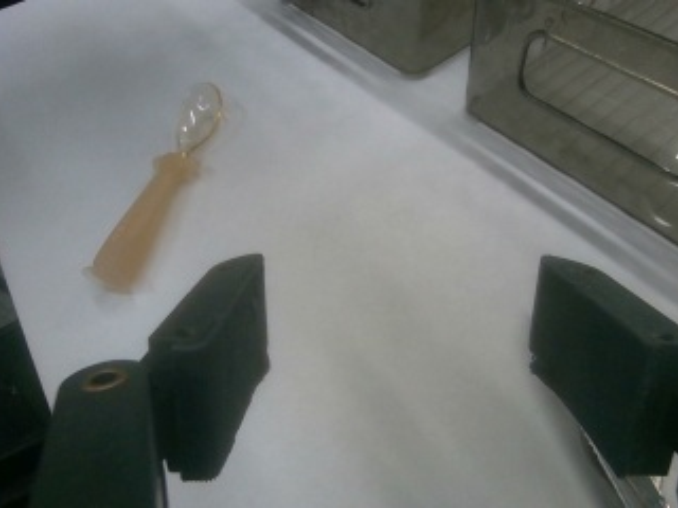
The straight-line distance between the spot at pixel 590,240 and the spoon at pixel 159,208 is 20.1 cm.
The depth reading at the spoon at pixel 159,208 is 23.0 cm.
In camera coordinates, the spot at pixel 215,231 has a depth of 22.6 cm.
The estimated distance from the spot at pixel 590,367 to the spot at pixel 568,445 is 9.5 cm.
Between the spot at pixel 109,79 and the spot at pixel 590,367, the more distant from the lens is the spot at pixel 109,79.
